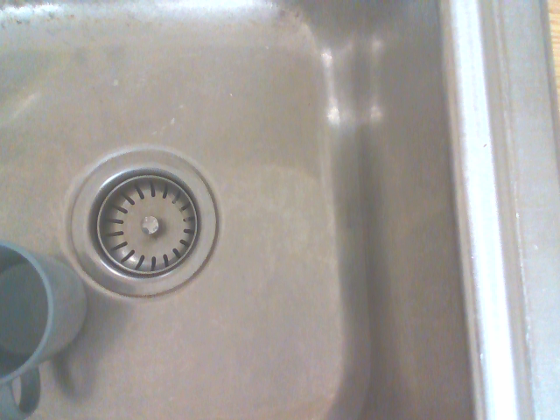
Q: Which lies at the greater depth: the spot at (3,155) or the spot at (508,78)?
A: spot at (3,155)
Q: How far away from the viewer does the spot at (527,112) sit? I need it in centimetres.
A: 21
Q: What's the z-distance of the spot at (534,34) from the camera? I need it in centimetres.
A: 21
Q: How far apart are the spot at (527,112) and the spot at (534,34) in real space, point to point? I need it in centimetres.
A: 3
